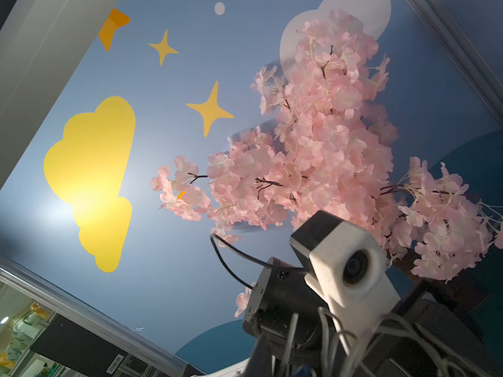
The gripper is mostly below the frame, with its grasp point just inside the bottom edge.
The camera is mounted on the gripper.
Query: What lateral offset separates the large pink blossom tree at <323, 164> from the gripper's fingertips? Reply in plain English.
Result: Should be 1.6 in right.
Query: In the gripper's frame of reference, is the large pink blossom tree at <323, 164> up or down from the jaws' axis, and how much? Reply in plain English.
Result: You'd move 1.3 in down.
